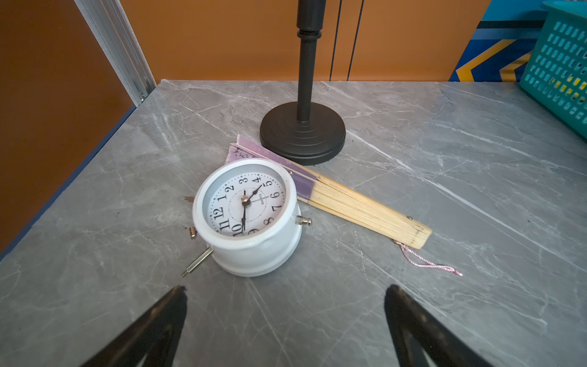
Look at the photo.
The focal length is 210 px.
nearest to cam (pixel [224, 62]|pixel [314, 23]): Pixel [314, 23]
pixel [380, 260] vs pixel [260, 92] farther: Pixel [260, 92]
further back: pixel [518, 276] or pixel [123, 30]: Pixel [123, 30]
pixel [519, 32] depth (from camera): 35.0 centimetres
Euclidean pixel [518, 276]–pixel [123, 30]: 59.0 centimetres
